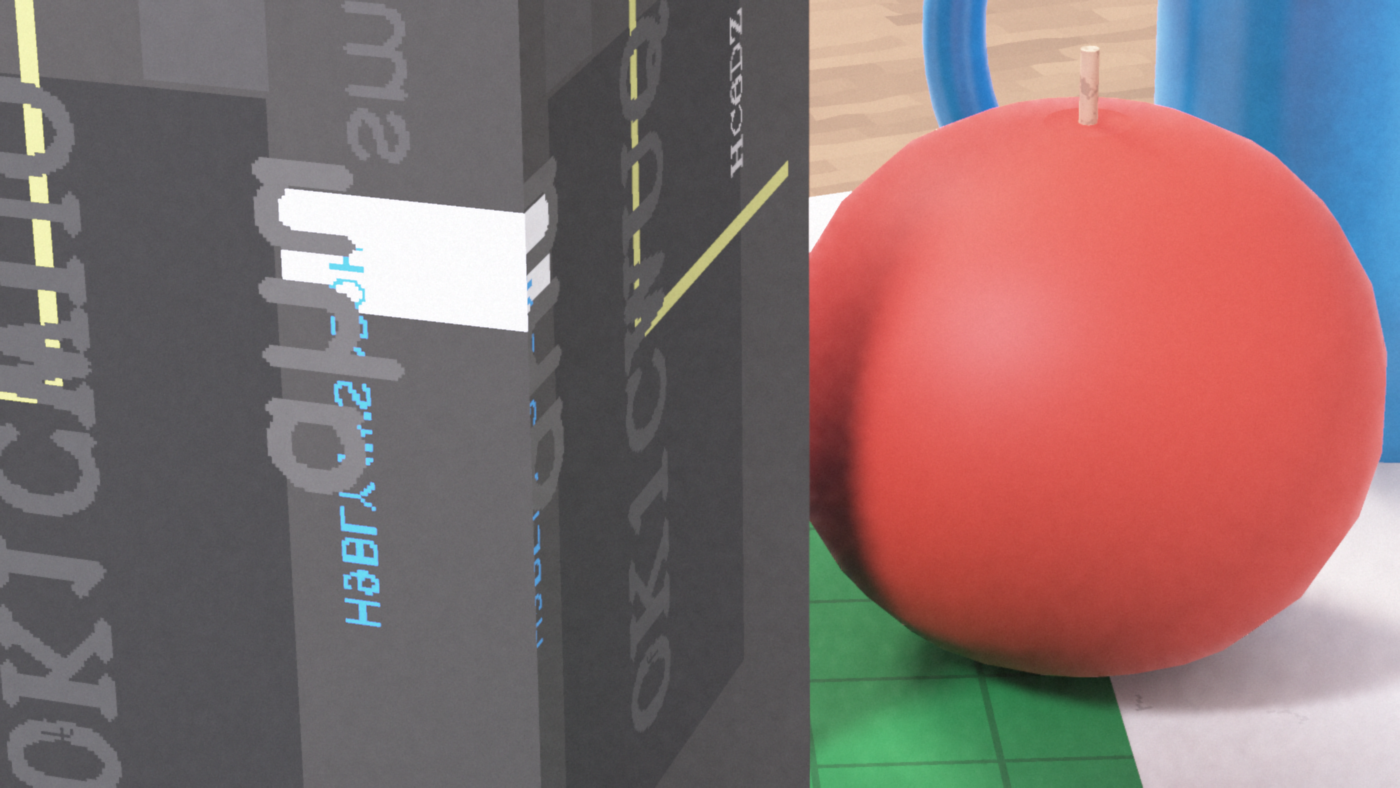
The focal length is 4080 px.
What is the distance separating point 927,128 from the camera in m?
2.729

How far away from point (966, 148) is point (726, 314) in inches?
8.31

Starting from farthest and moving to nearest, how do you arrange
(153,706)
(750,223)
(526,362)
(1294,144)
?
(1294,144)
(750,223)
(153,706)
(526,362)

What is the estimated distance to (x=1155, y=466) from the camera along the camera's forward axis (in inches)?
20.27

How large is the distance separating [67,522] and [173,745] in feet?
0.062

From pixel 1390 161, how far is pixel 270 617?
0.337m

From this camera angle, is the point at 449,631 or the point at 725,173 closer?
the point at 449,631

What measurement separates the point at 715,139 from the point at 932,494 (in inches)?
8.09

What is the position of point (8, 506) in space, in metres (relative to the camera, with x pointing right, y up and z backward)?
(-0.051, -0.008, -0.303)

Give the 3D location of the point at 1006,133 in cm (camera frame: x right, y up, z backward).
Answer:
(4.1, 3.4, -53.9)

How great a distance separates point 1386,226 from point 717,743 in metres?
0.291

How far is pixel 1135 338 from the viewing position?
514 millimetres

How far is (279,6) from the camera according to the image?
0.920 ft

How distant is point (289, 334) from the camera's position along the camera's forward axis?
290mm

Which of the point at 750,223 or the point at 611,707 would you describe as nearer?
the point at 611,707

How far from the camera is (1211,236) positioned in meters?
0.521

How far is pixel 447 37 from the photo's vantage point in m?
0.277

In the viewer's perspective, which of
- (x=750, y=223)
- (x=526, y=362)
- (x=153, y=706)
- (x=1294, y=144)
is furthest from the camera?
(x=1294, y=144)

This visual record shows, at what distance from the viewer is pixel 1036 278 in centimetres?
51.7

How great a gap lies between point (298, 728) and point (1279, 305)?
245 mm

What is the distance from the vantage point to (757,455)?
1.126ft

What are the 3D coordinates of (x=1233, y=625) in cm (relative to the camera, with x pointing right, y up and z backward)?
(7.0, -3.0, -53.6)

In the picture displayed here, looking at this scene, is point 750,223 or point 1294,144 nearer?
point 750,223
